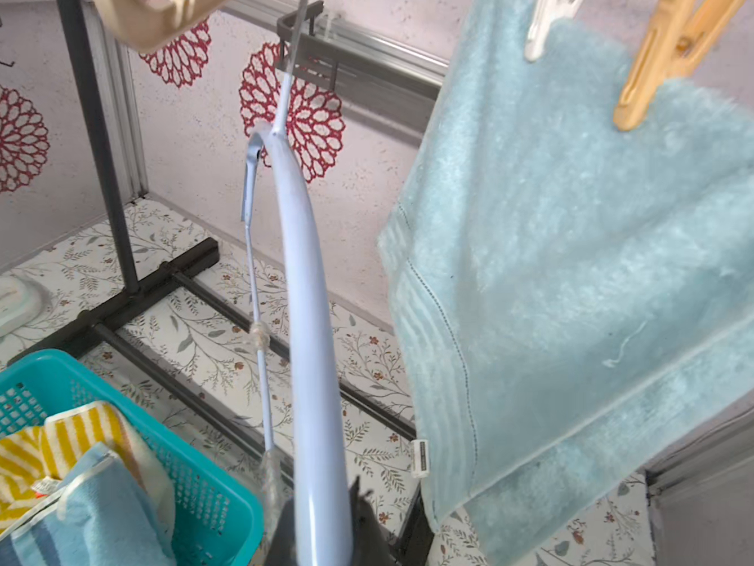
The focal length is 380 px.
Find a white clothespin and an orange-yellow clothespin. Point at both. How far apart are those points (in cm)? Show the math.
White clothespin: pixel (545, 11), depth ≈ 21.7 cm
Orange-yellow clothespin: pixel (681, 37), depth ≈ 15.5 cm
Difference across the image ≈ 5.9 cm
Depth difference = 21.7 - 15.5 = 6.2 cm
Straight-line distance = √(difference across the image² + depth difference²) = √(5.9² + 6.2²) = 8.6 cm
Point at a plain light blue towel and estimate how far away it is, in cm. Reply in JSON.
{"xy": [613, 272], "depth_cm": 17.1}
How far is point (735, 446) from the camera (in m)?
0.55
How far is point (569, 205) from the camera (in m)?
0.21
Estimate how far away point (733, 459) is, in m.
0.55
